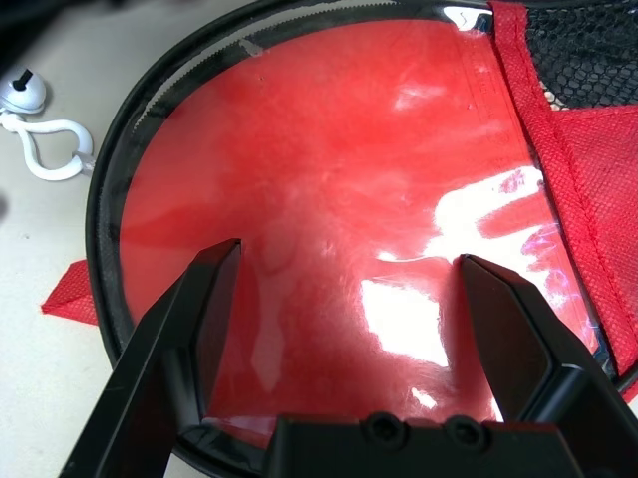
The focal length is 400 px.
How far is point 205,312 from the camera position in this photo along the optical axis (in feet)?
0.300

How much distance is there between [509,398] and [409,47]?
13.9cm

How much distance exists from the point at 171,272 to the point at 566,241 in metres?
0.150

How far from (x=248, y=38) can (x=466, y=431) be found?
6.63 inches

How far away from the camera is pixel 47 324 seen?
162 millimetres

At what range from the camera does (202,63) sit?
6.52 inches

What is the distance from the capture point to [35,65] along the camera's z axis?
0.589ft

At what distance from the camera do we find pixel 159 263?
0.144m

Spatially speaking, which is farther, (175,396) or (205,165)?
(205,165)

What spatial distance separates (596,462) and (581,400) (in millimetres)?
11

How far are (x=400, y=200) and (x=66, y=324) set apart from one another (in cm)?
14.6

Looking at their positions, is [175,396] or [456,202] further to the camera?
[456,202]

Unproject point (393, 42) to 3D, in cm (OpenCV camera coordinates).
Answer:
(3.2, -8.4, 16.6)

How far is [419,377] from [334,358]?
0.029 meters

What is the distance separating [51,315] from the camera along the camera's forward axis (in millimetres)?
163

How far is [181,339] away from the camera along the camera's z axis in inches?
3.22

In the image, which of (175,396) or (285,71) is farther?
(285,71)

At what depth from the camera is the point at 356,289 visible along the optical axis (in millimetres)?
137

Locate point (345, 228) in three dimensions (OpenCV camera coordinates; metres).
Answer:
(0.010, -0.005, 0.148)

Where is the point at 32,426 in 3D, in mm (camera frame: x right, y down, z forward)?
(-114, 74, 156)

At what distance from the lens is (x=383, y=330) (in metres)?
0.135
